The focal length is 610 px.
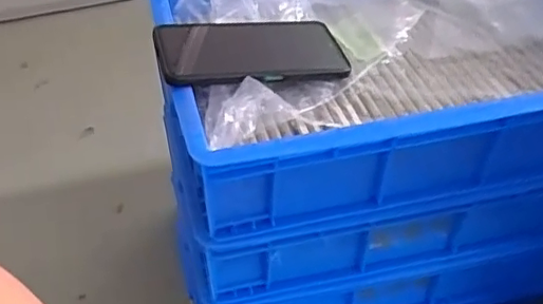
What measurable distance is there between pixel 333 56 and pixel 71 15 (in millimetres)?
908

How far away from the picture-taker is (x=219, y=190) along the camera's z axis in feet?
1.54

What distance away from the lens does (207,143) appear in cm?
46.2

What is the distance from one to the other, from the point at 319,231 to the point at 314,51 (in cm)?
17.5

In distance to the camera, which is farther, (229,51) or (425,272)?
(425,272)

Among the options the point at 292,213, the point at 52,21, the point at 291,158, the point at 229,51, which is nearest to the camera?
the point at 291,158

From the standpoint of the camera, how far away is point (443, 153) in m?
0.51

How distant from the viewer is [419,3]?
587mm

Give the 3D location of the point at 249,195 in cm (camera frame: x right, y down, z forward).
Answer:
(-1.8, 3.4, 48.5)

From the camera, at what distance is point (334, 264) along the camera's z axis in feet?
1.97

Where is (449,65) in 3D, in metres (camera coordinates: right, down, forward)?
(0.156, -0.077, 0.558)

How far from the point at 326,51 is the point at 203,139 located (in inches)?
7.82

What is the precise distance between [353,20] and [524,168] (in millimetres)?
205

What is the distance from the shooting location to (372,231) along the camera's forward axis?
0.57 meters

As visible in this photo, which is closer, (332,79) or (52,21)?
(332,79)

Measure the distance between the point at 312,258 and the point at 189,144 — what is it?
0.652ft

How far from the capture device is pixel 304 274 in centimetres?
60.1

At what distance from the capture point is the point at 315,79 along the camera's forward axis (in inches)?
20.68

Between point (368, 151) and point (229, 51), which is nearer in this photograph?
point (368, 151)

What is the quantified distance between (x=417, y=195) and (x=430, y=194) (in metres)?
0.01

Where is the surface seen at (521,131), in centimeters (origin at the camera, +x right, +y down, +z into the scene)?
(19.5, -1.7, 50.6)

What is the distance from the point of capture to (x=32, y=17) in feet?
4.32

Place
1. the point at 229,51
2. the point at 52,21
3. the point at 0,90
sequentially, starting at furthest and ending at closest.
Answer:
the point at 52,21, the point at 0,90, the point at 229,51
